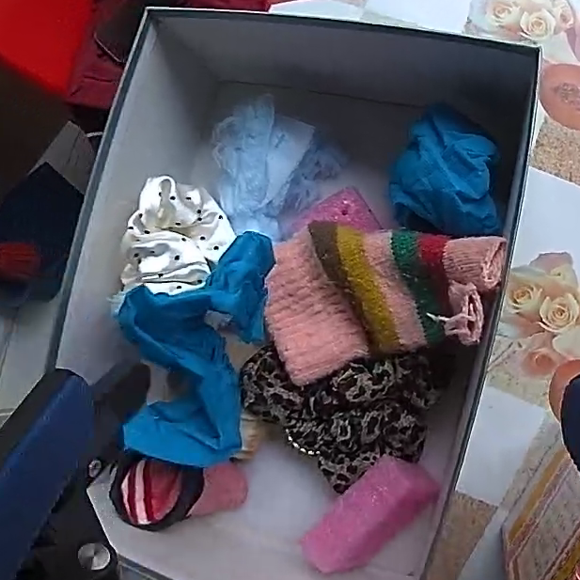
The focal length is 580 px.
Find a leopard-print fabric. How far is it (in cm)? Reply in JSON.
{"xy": [364, 412], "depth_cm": 28.3}
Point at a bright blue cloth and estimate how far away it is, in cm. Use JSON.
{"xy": [196, 429], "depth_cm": 26.4}
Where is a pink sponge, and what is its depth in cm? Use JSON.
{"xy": [379, 505], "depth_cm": 25.9}
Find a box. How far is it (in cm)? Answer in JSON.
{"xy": [358, 81], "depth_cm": 32.5}
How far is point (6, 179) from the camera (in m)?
1.006
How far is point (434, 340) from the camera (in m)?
0.263
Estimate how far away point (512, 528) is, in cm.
26.0
